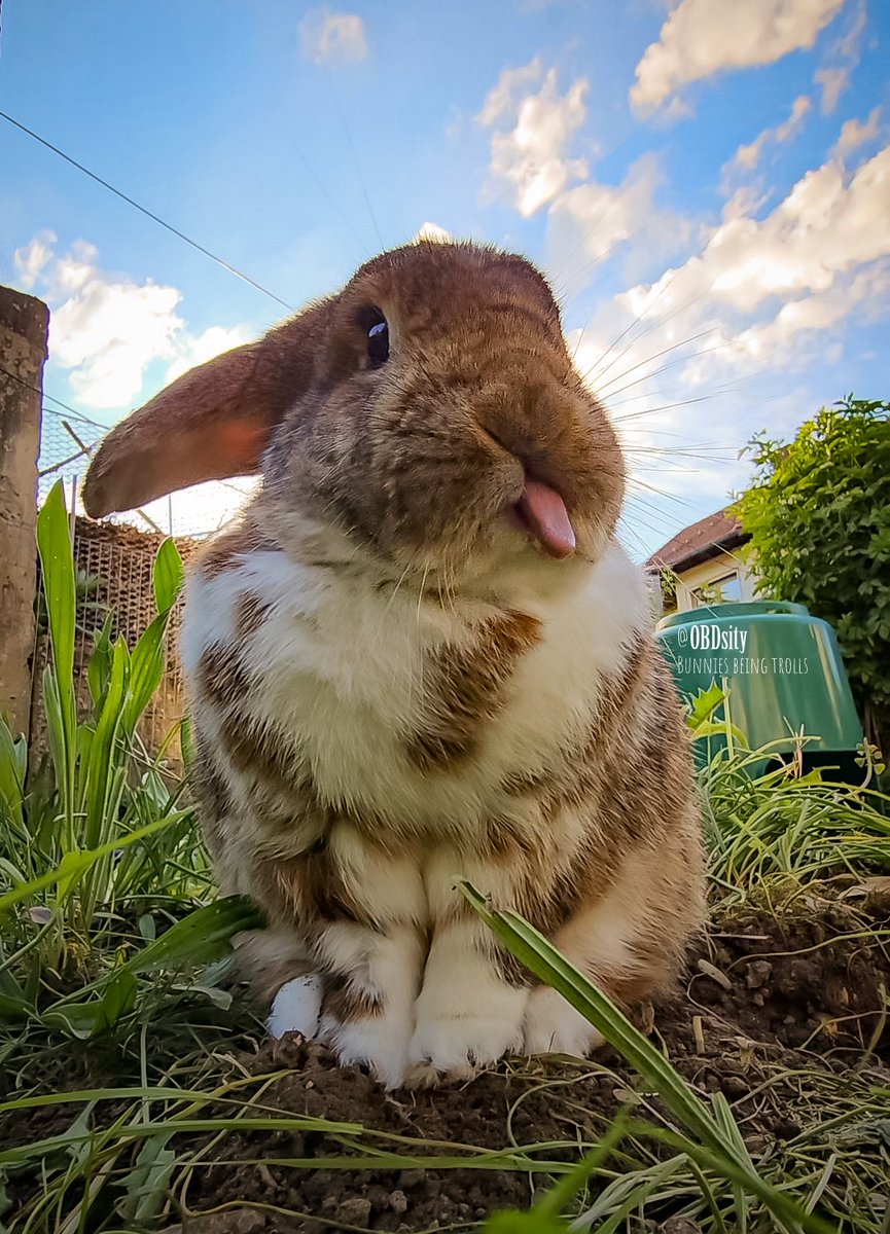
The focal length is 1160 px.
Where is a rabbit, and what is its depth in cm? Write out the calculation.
Position in the image: (422, 666)
Edges: (354, 278), (502, 1055)
Apparent size = √((502 − 354)² + (1055 − 278)²) = 791 px
Real size ≈ 31.0 cm
Distance = focal length × real size ÷ apparent size = 1160 × 31.0 ÷ 791 = 45.5 cm
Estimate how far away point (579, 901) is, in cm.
47.9
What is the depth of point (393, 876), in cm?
45.3
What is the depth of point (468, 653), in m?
0.44
